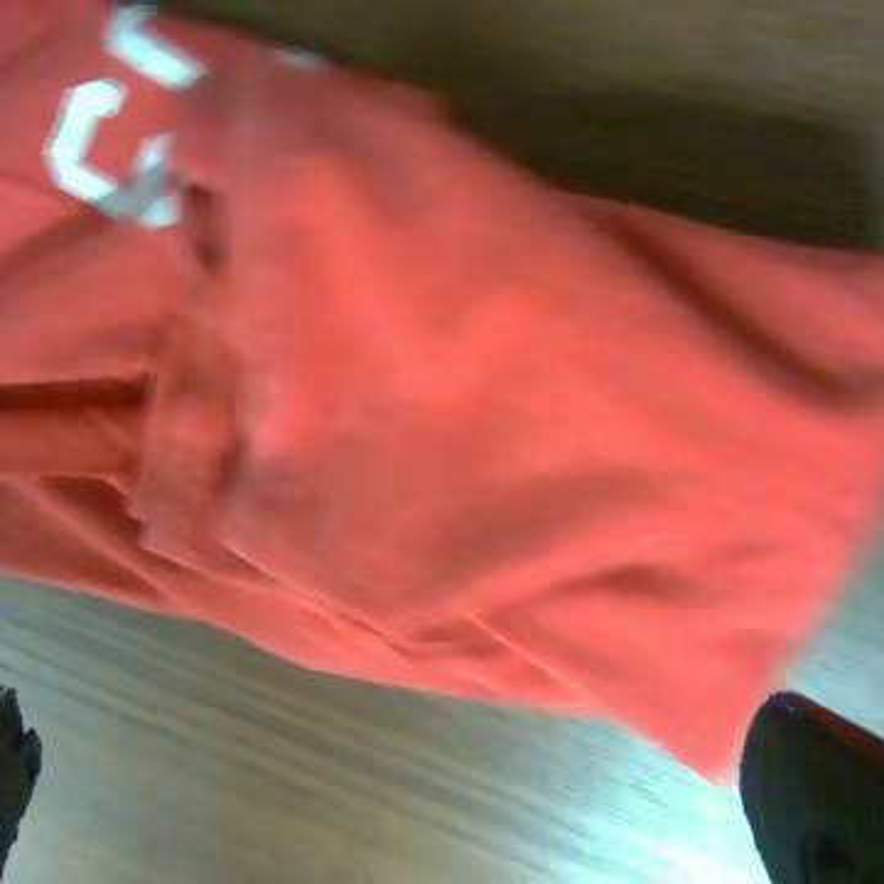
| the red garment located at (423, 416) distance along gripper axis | 8.8 cm |
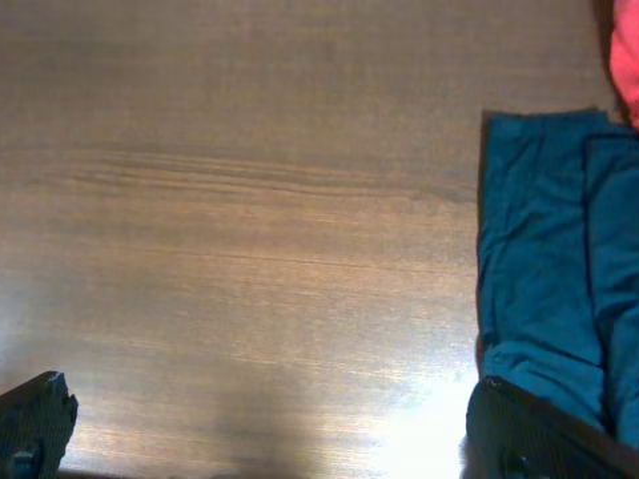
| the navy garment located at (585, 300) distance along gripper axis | 27.6 cm |
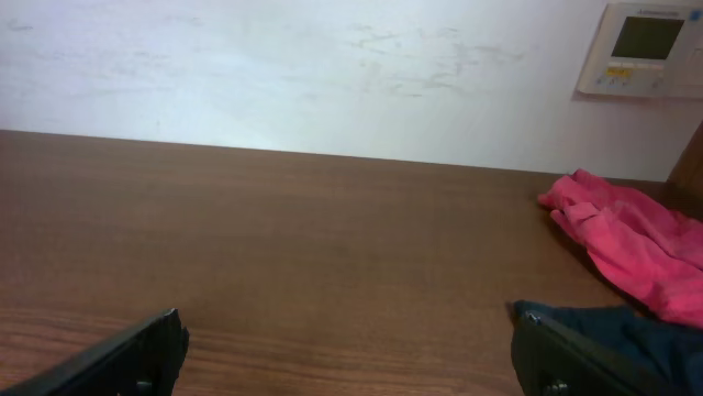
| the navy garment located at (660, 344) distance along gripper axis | 14.2 cm |
